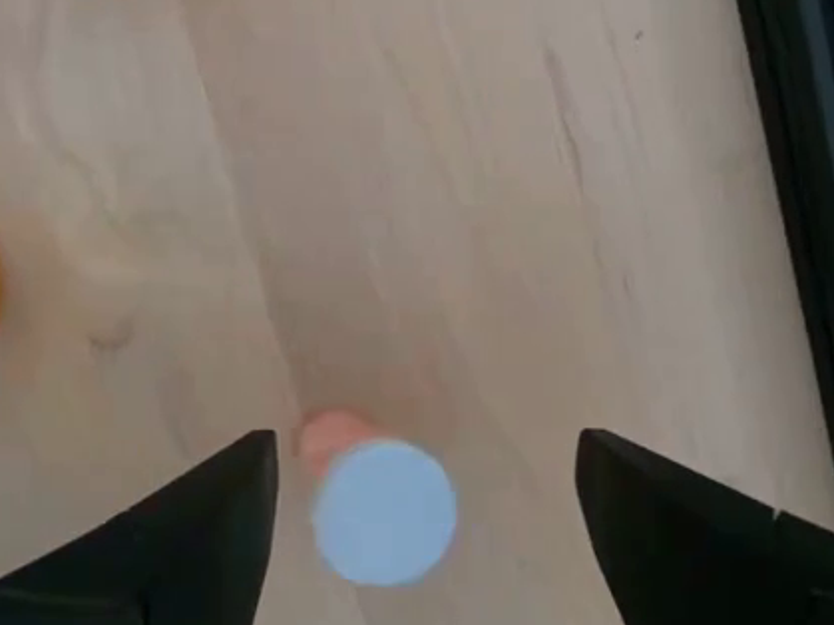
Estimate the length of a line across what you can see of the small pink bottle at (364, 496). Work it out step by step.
Real size ~ 2.5 cm
Opposite edges: (312, 508), (449, 479)
Size in the image = sqrt((449 - 312)**2 + (508 - 479)**2) = 140 px
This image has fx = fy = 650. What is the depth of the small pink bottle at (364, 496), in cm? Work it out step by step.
Depth = focal length * real size / size in the image = 650 * 2.5 / 140 = 11.6 cm
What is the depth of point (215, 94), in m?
0.167
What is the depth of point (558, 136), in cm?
18.4
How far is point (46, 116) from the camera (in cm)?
16.0
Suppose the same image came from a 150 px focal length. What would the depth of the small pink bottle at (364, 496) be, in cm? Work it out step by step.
Depth = focal length * real size / size in the image = 150 * 2.5 / 140 = 2.7 cm
